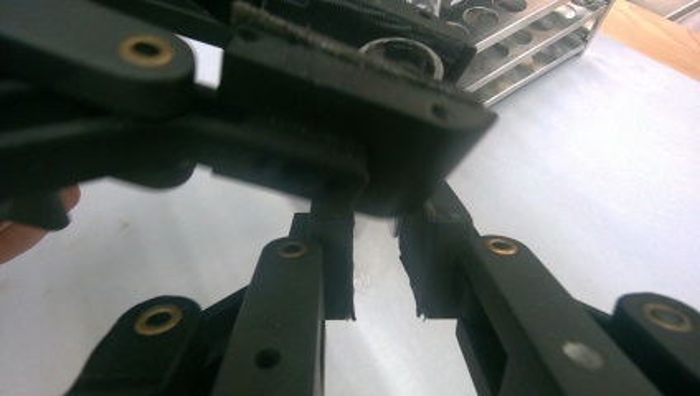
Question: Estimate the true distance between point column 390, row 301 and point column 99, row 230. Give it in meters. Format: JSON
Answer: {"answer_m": 0.178}

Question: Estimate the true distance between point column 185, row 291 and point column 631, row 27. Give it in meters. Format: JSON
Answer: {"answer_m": 0.437}

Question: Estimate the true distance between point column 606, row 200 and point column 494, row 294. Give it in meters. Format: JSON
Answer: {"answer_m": 0.197}

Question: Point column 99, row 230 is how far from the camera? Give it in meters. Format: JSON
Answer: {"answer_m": 0.215}

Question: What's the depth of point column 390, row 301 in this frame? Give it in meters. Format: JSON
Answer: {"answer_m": 0.186}

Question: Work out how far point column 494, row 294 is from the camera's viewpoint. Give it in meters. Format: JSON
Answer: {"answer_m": 0.063}

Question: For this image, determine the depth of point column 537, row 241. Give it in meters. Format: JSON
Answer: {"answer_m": 0.200}

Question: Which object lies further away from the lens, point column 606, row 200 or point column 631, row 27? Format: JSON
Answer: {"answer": "point column 631, row 27"}

